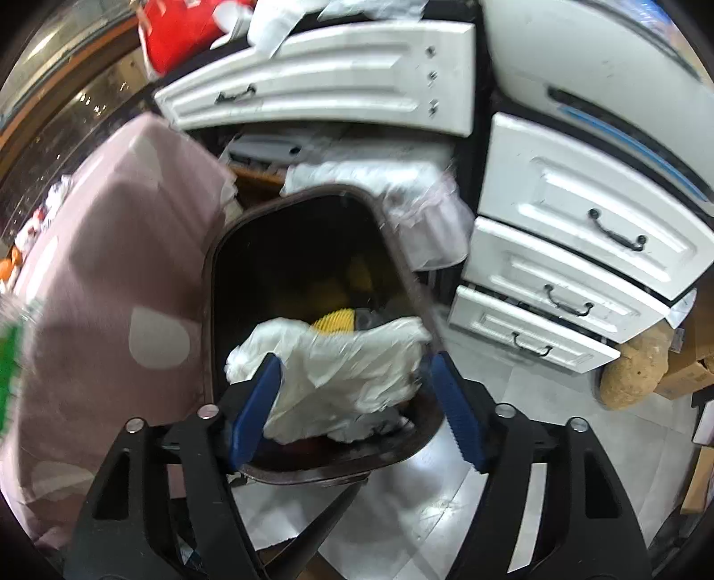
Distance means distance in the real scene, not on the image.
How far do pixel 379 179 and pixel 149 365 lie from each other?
370 mm

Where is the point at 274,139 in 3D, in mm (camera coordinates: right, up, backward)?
(-216, 383, -608)

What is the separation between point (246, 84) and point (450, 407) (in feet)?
1.663

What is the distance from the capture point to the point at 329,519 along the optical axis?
26.8cm

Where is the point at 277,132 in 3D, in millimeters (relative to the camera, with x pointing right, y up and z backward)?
(-211, 410, -615)

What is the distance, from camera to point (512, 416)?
0.067m

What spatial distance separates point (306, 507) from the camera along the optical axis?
0.553 meters

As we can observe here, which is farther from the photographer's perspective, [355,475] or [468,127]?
[468,127]

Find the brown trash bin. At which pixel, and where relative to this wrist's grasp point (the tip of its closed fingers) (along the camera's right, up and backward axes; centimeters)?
(286, 205), offset (-8.7, 13.5, -18.1)

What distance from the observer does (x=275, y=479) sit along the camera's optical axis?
16.1cm

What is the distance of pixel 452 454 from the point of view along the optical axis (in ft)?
1.864

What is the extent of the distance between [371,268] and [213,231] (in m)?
0.224

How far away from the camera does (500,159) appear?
0.284 metres

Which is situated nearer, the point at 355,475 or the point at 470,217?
the point at 355,475

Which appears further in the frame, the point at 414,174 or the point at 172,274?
the point at 414,174

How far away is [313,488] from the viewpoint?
1.906ft

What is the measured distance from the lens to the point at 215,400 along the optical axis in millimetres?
202

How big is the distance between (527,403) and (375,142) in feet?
2.350
